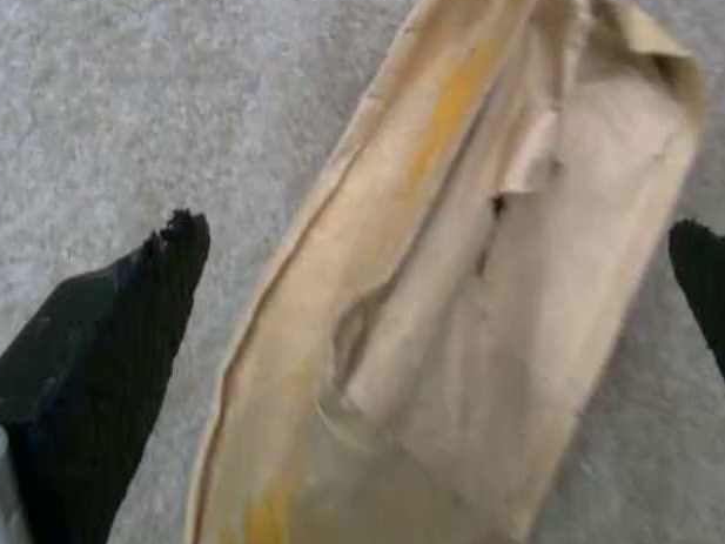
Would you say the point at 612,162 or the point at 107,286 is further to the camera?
the point at 612,162

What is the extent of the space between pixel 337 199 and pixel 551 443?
3.32 inches

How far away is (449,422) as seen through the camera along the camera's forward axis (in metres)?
0.151

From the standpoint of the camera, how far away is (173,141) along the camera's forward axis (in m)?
0.221

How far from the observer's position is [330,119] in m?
0.222

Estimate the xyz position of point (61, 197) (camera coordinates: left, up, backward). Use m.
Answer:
(0.109, 0.020, -0.214)

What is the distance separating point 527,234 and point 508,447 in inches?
1.84

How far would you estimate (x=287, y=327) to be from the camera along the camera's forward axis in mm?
163

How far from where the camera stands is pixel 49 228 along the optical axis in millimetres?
211

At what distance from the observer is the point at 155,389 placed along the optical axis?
0.099m

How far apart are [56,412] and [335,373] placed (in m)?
0.054

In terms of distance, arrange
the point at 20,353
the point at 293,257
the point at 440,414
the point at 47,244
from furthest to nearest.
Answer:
the point at 47,244
the point at 293,257
the point at 440,414
the point at 20,353

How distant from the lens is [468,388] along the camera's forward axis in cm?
15.9

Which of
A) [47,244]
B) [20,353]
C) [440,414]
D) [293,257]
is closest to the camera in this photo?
[20,353]

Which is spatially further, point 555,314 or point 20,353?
point 555,314

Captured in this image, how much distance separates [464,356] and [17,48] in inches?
8.04

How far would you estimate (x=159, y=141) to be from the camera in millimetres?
221

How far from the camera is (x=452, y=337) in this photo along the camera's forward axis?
154 mm

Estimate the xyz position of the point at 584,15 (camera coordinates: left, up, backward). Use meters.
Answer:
(-0.062, 0.053, -0.153)

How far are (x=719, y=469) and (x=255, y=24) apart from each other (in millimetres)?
210

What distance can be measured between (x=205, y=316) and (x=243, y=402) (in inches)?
1.81

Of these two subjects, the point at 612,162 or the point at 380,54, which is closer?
the point at 612,162

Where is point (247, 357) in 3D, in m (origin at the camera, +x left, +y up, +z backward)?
(0.032, -0.018, -0.166)
